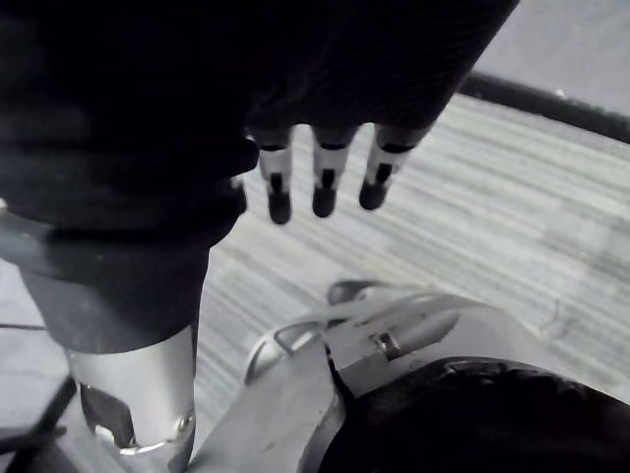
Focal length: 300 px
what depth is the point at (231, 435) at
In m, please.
Around 0.16 m.
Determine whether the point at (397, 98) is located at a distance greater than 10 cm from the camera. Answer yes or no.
No
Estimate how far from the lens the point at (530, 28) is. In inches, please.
It's 17 in away.
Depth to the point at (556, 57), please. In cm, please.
Somewhere near 44 cm.
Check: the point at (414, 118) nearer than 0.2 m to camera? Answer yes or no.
Yes
